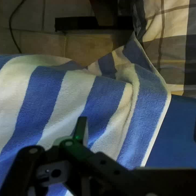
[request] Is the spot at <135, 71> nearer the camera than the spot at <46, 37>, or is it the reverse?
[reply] Of the spot at <46, 37> and the spot at <135, 71>, the one nearer the lens is the spot at <135, 71>.
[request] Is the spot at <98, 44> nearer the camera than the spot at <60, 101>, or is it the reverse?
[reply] From the camera's viewpoint, the closer of the spot at <98, 44> and the spot at <60, 101> is the spot at <60, 101>.
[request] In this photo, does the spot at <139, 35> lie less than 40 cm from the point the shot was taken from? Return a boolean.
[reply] false
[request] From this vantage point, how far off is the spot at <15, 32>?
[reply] The spot at <15, 32> sits 134.1 cm from the camera.
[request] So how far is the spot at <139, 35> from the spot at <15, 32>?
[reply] The actual distance between the spot at <139, 35> and the spot at <15, 32> is close to 97.8 cm.
